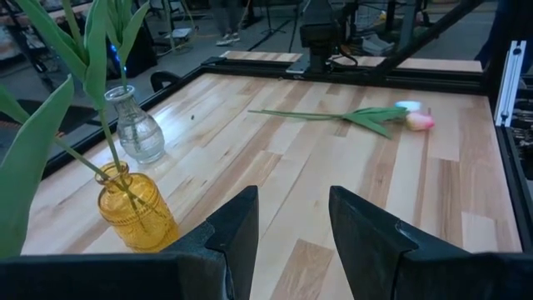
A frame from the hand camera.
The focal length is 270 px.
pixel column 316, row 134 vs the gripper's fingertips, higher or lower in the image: higher
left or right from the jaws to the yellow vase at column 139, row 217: left
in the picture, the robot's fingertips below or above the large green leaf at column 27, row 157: below
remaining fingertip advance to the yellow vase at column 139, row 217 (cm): 16
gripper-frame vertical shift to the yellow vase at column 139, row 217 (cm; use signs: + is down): 11
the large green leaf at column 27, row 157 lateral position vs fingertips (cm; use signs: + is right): -11
